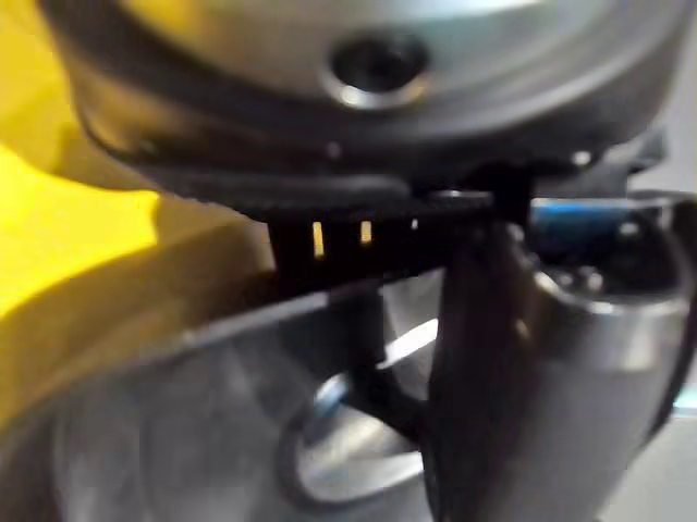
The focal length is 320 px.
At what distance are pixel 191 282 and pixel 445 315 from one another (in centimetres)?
8.2

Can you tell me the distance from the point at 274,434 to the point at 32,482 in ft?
0.23

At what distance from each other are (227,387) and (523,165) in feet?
0.35

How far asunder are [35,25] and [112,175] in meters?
0.05

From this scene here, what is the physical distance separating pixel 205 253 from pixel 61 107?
60mm

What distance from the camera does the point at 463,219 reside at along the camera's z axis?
6.1 centimetres

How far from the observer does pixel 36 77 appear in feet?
0.23

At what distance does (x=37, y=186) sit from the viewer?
102 mm

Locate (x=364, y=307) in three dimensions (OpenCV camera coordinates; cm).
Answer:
(0.0, 1.0, 11.2)

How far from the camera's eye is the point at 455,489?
0.07 meters

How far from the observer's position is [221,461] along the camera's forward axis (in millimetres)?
117

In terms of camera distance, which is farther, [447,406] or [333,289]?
[333,289]

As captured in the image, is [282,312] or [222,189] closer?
[222,189]

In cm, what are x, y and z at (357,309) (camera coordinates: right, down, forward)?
(-0.2, 1.1, 11.1)

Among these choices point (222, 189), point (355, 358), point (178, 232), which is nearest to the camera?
point (222, 189)

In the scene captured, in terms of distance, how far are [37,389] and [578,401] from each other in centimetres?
14.7

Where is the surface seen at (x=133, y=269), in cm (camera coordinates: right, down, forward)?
(-7.3, -0.3, 10.3)

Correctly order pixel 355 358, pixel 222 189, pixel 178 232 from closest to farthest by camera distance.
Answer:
pixel 222 189 < pixel 178 232 < pixel 355 358

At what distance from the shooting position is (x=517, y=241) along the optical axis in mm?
50

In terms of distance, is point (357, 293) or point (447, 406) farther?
point (357, 293)

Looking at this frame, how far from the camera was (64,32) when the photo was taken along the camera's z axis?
38mm

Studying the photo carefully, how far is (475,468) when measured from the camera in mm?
64

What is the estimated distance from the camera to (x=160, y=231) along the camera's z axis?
0.298 ft
